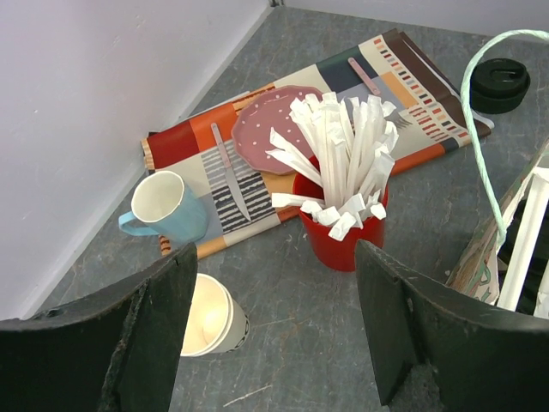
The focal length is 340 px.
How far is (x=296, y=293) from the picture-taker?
48.1cm

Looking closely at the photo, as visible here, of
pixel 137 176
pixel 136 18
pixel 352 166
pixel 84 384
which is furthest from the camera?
pixel 137 176

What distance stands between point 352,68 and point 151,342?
2.161ft

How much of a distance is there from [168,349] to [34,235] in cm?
57.8

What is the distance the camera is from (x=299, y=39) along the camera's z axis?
2.403 feet

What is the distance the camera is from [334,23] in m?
0.73

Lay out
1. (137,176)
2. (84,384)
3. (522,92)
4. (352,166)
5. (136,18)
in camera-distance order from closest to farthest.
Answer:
(84,384), (352,166), (522,92), (136,18), (137,176)

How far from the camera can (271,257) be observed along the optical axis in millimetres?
515

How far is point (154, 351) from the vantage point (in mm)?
99

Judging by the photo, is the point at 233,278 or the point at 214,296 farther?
the point at 233,278

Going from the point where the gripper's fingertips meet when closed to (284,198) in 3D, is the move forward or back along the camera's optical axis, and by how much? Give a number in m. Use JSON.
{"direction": "forward", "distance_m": 0.188}

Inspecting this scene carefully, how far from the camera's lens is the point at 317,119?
348mm

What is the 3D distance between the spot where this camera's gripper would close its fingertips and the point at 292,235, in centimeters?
37.6

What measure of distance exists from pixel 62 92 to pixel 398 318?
1.958 feet

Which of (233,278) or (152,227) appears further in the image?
(233,278)

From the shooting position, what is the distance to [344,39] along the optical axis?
70.0 centimetres

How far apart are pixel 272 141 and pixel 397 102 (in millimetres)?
342

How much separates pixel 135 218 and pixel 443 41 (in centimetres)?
63.6

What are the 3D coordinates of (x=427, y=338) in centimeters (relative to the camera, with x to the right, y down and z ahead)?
(3.4, 3.0, 7.6)

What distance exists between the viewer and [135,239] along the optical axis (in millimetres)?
586

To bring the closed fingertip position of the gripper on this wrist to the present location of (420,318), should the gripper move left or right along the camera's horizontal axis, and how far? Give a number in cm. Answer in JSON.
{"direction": "right", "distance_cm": 3.5}

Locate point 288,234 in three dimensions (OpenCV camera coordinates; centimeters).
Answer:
(1.5, 4.3, 52.5)

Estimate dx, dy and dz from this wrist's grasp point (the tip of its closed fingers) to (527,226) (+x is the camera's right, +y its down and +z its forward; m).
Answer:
(0.175, -0.005, 0.083)

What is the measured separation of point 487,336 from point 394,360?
51mm

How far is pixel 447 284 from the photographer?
435mm

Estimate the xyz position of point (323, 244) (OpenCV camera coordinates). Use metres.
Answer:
(0.054, 0.045, 0.410)

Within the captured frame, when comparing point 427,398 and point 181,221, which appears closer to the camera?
point 427,398
